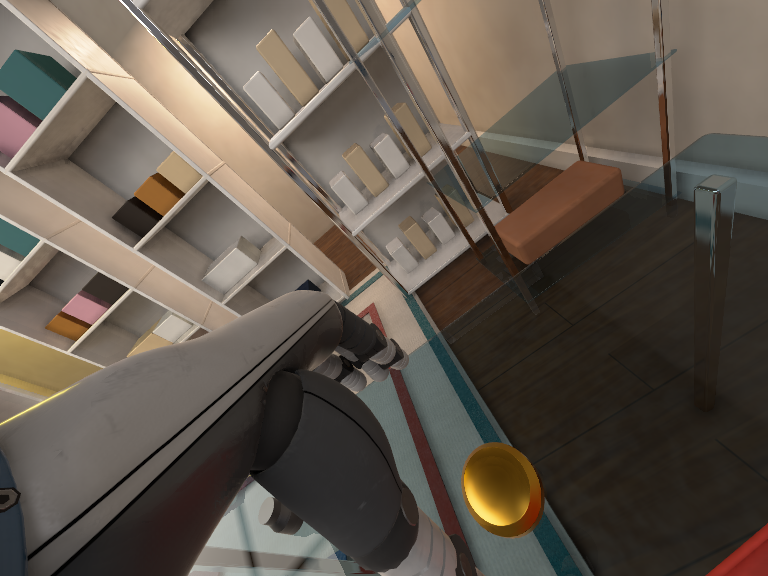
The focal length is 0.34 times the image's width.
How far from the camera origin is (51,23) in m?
1.142

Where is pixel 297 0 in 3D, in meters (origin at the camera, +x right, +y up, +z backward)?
(-0.346, 1.149, -1.154)

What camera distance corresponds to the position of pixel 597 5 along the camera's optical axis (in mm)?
896

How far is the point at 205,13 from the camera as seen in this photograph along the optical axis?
3.645ft

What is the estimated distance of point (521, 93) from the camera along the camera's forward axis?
146.1 centimetres

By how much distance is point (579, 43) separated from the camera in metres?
1.028

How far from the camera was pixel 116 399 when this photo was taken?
2.52 inches

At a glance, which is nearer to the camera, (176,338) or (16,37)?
(16,37)

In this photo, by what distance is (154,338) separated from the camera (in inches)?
82.97

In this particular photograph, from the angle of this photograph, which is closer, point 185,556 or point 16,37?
point 185,556

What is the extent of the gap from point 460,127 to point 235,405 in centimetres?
148.3

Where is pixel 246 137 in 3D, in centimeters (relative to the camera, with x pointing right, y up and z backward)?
(-123.0, 134.7, -258.4)

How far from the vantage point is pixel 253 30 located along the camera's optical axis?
1.168 m

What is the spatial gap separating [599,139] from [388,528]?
64.50 inches

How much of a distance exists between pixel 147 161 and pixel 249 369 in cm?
213.8

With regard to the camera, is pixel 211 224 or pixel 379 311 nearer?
pixel 379 311

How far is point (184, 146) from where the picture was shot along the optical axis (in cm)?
140.5

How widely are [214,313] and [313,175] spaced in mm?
1419

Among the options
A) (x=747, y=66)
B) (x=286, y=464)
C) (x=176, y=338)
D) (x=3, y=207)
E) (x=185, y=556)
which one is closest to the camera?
(x=185, y=556)

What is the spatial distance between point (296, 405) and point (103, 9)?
334.3cm

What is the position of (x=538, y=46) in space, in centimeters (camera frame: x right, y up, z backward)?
(63.3, 98.9, -118.2)

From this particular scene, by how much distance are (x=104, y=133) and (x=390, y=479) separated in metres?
2.225

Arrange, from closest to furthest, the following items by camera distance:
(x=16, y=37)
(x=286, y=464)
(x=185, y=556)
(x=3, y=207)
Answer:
(x=185, y=556) < (x=286, y=464) < (x=16, y=37) < (x=3, y=207)
